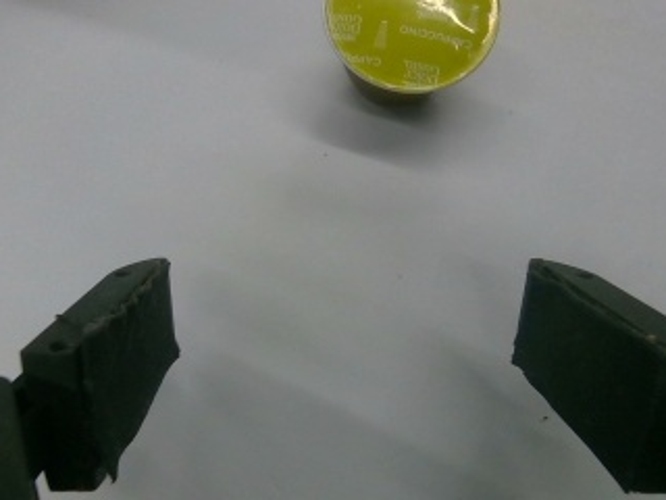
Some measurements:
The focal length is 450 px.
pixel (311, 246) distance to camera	13.5 centimeters
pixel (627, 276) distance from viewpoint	13.7 centimeters
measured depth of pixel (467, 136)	16.1 centimeters
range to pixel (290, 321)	12.3 centimeters
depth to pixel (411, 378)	11.7 centimeters
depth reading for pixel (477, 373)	11.9 centimeters
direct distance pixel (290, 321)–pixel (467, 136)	9.1 centimeters
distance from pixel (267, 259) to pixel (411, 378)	5.1 centimeters
